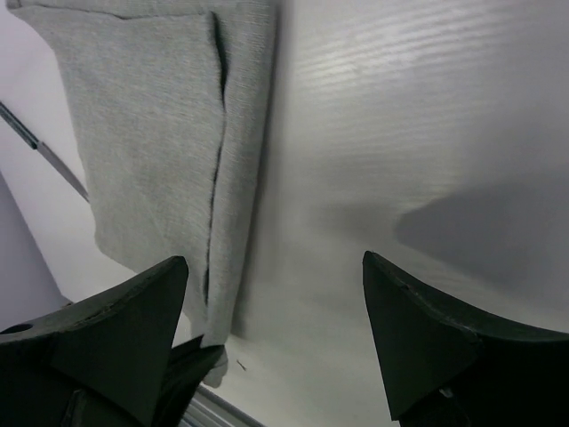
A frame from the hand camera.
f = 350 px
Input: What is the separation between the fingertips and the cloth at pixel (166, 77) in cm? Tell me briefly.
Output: 13.6 cm, roughly.
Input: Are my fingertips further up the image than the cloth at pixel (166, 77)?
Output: No.
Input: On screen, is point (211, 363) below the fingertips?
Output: Yes.
